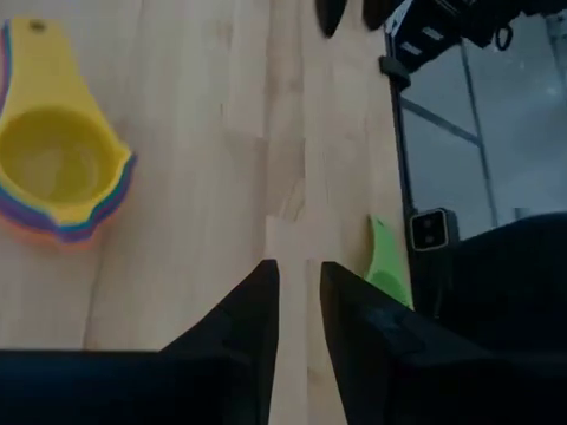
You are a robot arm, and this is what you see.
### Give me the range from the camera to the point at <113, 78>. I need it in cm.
29.1

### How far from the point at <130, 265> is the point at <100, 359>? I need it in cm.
25.2

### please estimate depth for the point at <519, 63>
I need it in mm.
2634

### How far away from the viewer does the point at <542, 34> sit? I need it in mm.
2927

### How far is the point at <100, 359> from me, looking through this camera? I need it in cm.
3.4

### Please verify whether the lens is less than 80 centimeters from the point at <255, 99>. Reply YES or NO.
YES

